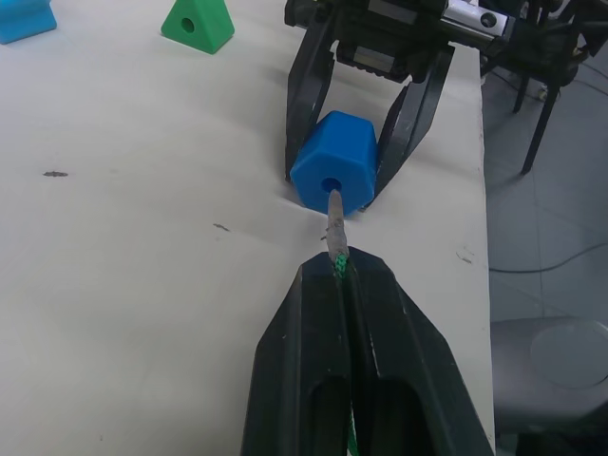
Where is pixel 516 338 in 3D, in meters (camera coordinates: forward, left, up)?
(0.309, -0.175, -0.094)

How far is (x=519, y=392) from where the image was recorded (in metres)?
0.288

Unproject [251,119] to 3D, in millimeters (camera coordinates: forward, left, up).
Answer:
(177, 26, 50)

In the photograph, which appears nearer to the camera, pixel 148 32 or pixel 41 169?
pixel 41 169

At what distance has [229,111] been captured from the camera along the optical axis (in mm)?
178

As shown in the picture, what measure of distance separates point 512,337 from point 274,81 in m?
0.278

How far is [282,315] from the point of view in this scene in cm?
7.2

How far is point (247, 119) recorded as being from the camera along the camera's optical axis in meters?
0.177

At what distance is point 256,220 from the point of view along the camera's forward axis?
14.0 centimetres

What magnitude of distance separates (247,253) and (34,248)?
0.066 metres

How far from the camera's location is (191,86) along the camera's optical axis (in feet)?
0.607

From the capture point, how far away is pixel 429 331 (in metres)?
0.067

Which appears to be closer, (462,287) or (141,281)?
(141,281)

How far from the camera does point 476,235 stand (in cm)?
16.1

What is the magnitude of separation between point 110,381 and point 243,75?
6.36 inches

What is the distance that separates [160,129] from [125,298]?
0.081 meters

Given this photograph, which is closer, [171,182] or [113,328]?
[113,328]
